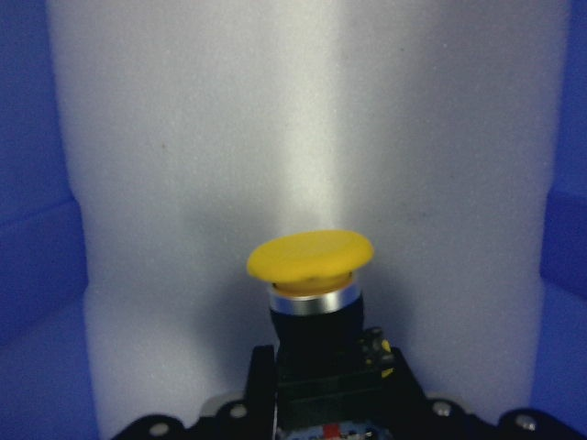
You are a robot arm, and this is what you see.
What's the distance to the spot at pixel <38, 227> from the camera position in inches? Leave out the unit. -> 5.1
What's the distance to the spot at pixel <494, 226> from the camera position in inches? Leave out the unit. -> 6.3
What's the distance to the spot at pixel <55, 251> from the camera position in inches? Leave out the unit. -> 5.5
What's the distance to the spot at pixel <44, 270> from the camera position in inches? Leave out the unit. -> 5.2
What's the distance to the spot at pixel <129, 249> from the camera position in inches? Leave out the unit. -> 6.2
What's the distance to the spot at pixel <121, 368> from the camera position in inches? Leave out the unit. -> 6.5
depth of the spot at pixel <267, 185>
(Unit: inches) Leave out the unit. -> 6.0
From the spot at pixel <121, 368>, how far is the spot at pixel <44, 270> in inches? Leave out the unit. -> 2.1
